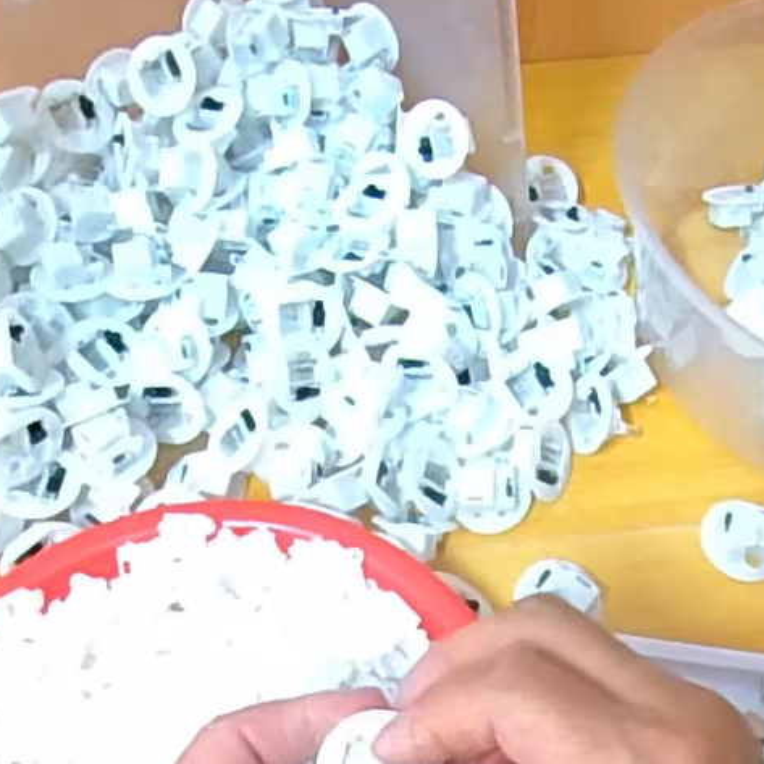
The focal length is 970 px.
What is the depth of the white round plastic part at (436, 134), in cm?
43.1
